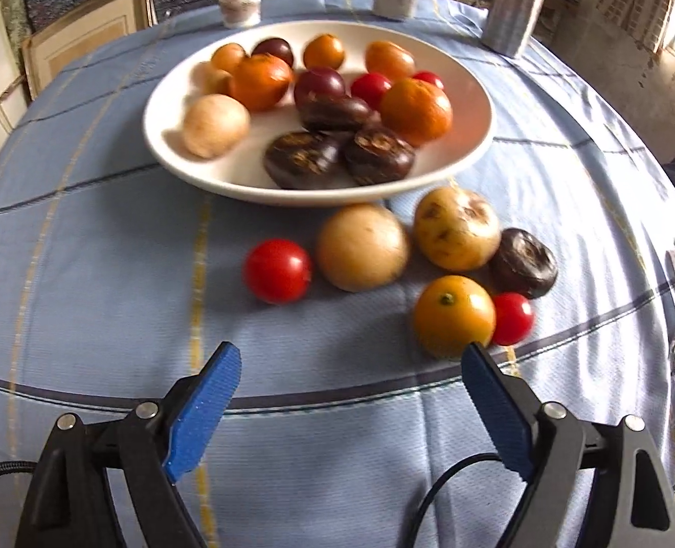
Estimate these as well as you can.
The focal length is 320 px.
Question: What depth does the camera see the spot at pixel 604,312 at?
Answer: approximately 6.0 in

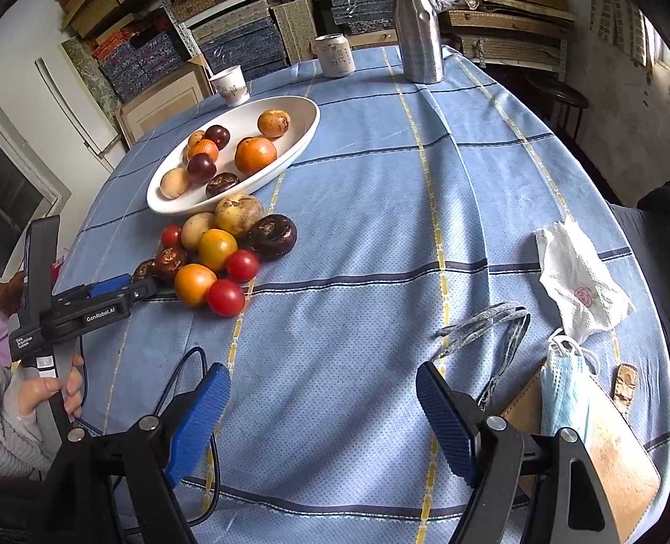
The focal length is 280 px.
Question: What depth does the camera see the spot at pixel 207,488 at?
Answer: approximately 5.6 in

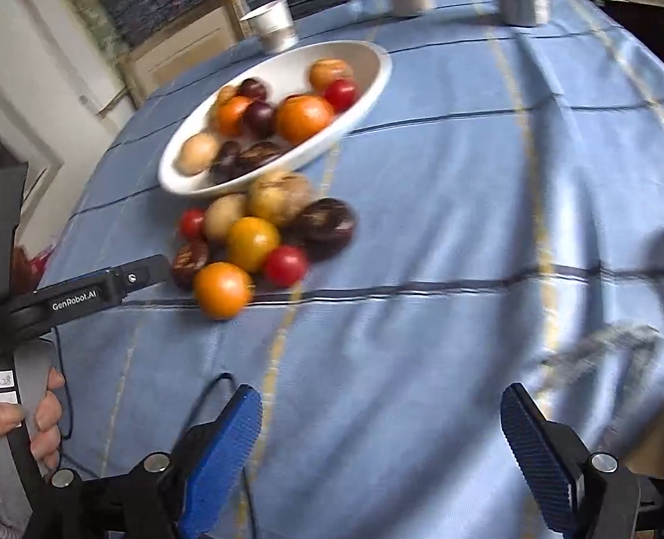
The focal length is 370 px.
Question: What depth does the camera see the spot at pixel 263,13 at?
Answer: approximately 18.4 in

